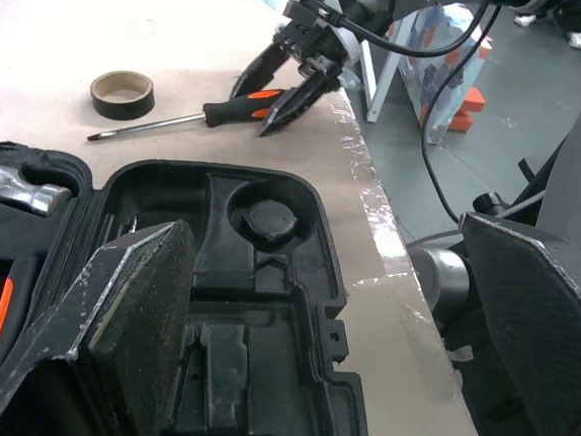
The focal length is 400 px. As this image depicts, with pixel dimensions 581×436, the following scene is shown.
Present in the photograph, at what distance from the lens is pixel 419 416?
211mm

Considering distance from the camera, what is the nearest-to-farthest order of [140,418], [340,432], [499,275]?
1. [140,418]
2. [499,275]
3. [340,432]

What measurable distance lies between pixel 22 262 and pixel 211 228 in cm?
9.8

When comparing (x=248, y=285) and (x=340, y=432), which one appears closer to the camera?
(x=340, y=432)

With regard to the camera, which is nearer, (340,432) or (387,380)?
(340,432)

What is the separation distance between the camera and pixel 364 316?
0.24 meters

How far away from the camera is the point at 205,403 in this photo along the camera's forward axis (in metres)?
0.18

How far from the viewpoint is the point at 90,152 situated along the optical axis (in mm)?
293

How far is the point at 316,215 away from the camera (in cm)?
25.6

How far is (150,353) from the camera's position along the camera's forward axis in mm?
68

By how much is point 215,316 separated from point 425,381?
0.12m

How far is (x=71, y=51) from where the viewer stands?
374 millimetres

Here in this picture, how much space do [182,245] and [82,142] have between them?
0.838 ft

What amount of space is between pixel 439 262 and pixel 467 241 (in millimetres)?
299

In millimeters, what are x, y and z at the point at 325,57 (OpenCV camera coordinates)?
(28, -130, 320)

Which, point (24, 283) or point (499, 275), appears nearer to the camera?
point (499, 275)

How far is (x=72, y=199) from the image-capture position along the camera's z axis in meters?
0.23

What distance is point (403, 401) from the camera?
215 mm

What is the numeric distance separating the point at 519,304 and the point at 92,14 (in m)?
0.49

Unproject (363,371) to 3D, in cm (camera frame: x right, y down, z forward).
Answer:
(4.0, 8.5, 22.1)

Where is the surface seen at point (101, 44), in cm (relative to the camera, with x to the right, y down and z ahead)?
(-18.8, -17.4, 39.1)

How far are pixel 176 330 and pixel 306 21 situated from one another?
10.87 inches

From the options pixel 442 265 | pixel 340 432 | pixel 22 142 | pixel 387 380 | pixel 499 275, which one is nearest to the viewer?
pixel 499 275
